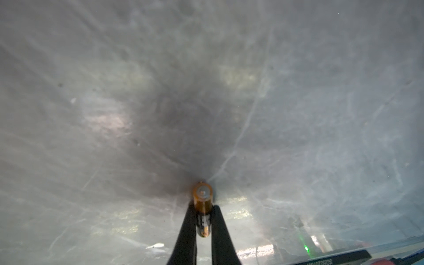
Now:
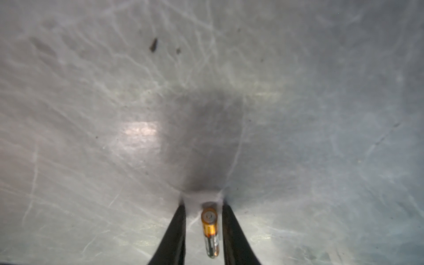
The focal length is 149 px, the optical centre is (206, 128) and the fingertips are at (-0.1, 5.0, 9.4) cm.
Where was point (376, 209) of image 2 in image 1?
[364, 173]
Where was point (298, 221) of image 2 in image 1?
[296, 190]
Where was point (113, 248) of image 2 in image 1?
[91, 240]
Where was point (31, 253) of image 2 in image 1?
out of view
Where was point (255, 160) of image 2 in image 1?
[268, 122]
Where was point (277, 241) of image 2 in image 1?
[273, 212]
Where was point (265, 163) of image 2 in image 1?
[278, 126]
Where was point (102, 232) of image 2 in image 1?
[75, 223]
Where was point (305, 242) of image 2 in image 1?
[298, 211]
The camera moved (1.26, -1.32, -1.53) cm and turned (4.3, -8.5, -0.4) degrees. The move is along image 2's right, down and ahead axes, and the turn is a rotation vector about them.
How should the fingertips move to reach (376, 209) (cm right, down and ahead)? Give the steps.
Same point in image 1: (364, 173)
Lens distortion: small
Without the rotation = (364, 173) rotated by (-4.3, 8.5, 0.4) degrees = (426, 198)
Shift in x = 426 - 376 = 50 px
Pixels from centre = 426 - 206 = 220 px
Depth = (focal length × move right - pixels from centre × move ahead) / shift = (149 × 1.26 - 220 × (-1.53)) / 50 = (187.74 - (-336.6)) / 50 = 524.34 / 50 = 10.5 cm
Right of the camera ≈ 12.0 cm
Down from the camera ≈ 5.3 cm
Offset = (right, down, depth) - fingertips = (12.0, 5.3, 10.5) - (-0.1, 5.0, 9.4) = (12.1, 0.3, 1.1) cm
Would closing now pinch that exact spot? no
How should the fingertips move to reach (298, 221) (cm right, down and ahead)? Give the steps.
Same point in image 1: (296, 190)
Lens distortion: small
Without the rotation = (296, 190) rotated by (-4.3, 8.5, 0.4) degrees = (333, 212)
Shift in x = 333 - 298 = 35 px
Pixels from centre = 333 - 206 = 127 px
Depth = (focal length × move right - pixels from centre × move ahead) / shift = (149 × 1.26 - 127 × (-1.53)) / 35 = (187.74 - (-194.31)) / 35 = 382.05 / 35 = 10.9 cm
Right of the camera ≈ 6.7 cm
Down from the camera ≈ 6.4 cm
Offset = (right, down, depth) - fingertips = (6.7, 6.4, 10.9) - (-0.1, 5.0, 9.4) = (6.8, 1.4, 1.5) cm
Would closing now pinch that exact spot? no
